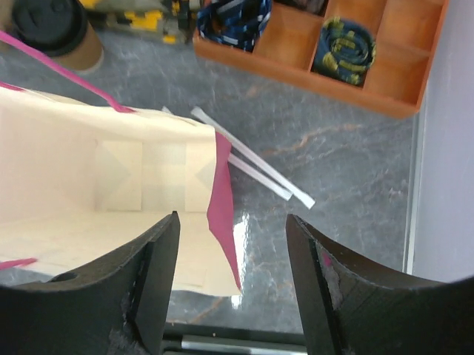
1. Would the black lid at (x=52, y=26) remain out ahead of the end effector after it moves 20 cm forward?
Yes.
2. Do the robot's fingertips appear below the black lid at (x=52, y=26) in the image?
Yes.
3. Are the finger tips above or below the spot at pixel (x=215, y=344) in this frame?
Above.
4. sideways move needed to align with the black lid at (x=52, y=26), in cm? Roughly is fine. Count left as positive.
+22
